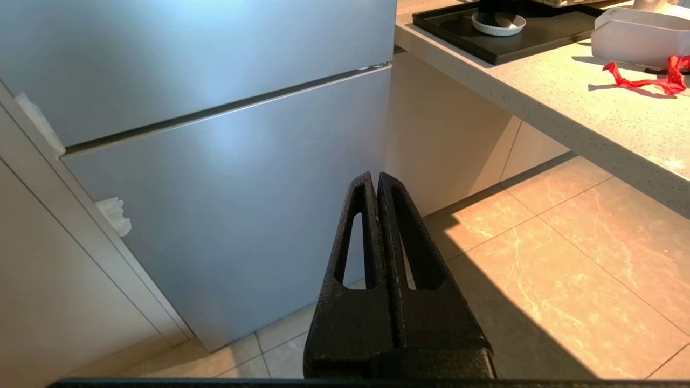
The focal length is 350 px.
### depth from camera for pixel <673, 296>
A. 56.2 centimetres B. 121.5 centimetres
B

### Find the depth of pixel <344, 114>.
A. 290.0 centimetres B. 150.1 centimetres C. 77.7 centimetres D. 40.2 centimetres
C

### How far does pixel <538, 26> lie from the point of view of this shot?
A. 74.5 centimetres B. 48.0 centimetres
A

